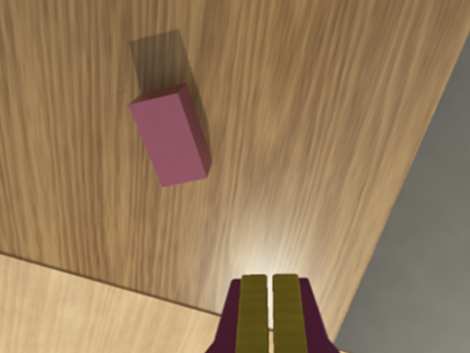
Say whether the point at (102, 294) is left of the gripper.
yes

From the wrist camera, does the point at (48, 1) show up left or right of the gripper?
left

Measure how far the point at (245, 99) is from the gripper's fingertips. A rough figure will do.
about 12 cm

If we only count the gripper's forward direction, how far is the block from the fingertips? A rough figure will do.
about 10 cm

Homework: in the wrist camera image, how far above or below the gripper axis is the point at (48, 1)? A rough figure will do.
up 6 cm

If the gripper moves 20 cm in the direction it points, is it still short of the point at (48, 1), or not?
no

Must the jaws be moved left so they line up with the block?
yes

